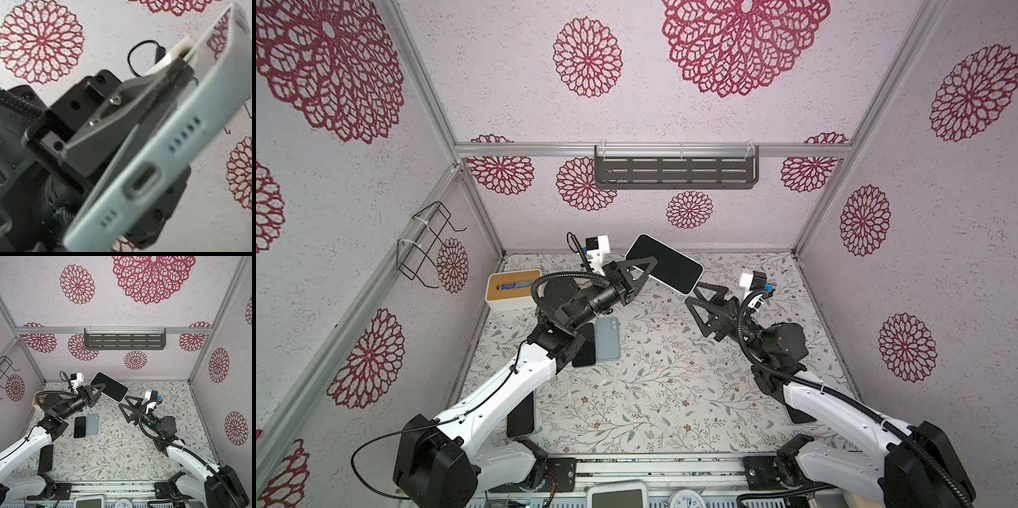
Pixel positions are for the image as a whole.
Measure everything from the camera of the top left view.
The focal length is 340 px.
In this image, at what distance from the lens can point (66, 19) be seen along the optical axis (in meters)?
0.757

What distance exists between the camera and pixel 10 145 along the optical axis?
0.965 ft

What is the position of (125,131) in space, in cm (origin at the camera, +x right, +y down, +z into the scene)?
(0.1, 0.2, 18.7)

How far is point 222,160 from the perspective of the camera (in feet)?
2.569

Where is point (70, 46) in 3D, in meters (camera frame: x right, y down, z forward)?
(-0.112, -0.163, 0.757)

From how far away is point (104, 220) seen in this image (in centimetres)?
9.4

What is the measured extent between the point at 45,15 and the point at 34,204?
1.776ft

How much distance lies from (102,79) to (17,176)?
10.7cm

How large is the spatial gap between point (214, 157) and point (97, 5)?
0.416 metres

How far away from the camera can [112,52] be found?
76.3 centimetres

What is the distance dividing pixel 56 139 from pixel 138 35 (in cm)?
57.9

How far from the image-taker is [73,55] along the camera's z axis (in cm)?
75.8

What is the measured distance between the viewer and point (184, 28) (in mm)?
774

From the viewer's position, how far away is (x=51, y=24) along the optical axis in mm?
755
